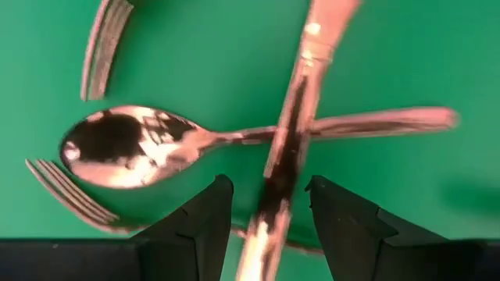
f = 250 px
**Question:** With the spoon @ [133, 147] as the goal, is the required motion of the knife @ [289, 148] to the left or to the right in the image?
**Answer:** left

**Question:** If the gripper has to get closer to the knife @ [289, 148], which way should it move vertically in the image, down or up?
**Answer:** up

